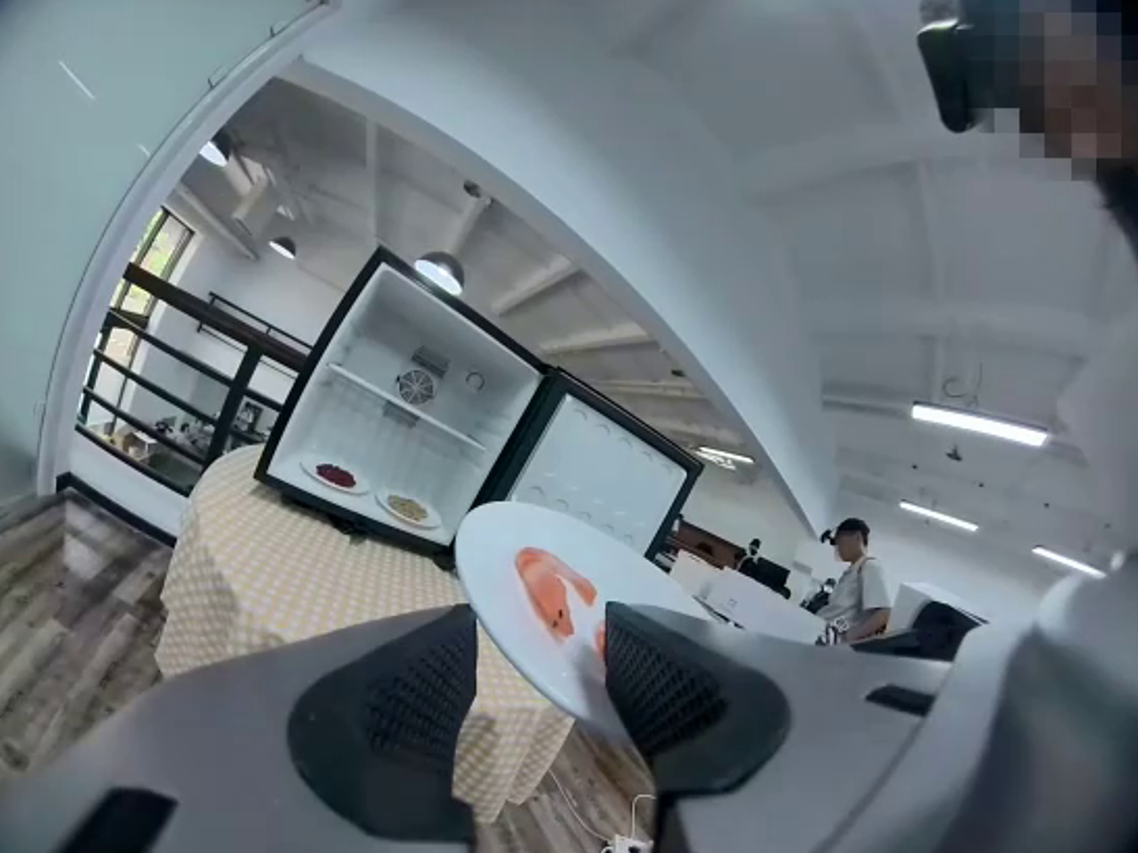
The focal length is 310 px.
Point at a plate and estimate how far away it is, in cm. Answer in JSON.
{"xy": [381, 496], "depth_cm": 62.6}
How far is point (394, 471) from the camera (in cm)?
74.4
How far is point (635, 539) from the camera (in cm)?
67.2
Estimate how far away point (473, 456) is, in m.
0.72
